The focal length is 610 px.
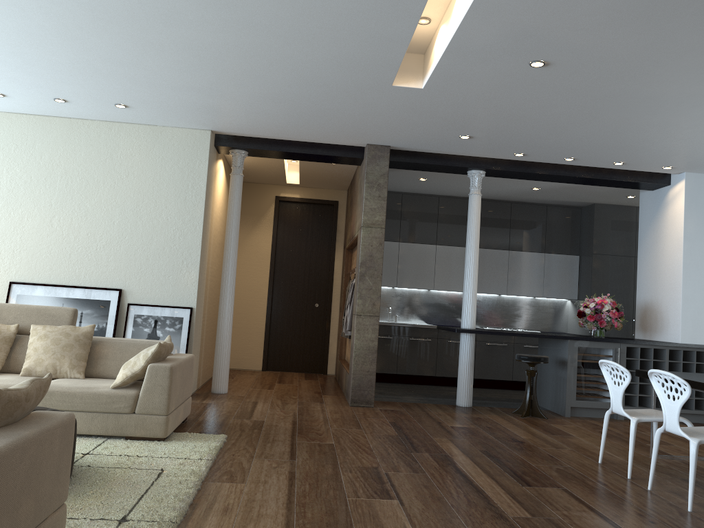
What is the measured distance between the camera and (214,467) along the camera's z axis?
4.01 m

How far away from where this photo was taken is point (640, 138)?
6.16 meters

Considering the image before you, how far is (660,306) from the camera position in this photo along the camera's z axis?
767 centimetres

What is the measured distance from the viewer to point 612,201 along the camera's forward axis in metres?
9.39

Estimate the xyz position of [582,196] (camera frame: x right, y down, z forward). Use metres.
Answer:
(3.47, -1.02, 9.18)

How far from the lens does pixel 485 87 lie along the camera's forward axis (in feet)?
16.6

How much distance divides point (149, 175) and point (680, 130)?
18.0ft

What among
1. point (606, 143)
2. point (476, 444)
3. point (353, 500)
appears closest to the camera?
point (353, 500)

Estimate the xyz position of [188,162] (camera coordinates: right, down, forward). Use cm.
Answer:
(-184, -114, 686)

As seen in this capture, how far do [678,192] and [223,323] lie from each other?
574 cm

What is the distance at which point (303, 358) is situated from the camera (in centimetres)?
981

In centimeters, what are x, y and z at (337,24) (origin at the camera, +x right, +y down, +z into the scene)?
(-9, -161, 410)

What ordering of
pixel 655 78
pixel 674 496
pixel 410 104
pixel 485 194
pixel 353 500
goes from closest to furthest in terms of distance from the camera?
pixel 353 500, pixel 674 496, pixel 655 78, pixel 410 104, pixel 485 194

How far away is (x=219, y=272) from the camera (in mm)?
8458

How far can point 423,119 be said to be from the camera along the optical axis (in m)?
6.03

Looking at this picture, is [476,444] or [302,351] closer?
[476,444]

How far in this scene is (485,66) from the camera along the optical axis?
463cm

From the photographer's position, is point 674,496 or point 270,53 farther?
point 270,53

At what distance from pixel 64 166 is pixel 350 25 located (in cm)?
415

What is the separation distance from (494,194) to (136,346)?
6168 mm

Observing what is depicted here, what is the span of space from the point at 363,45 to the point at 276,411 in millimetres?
3669

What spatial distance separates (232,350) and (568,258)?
5.63m
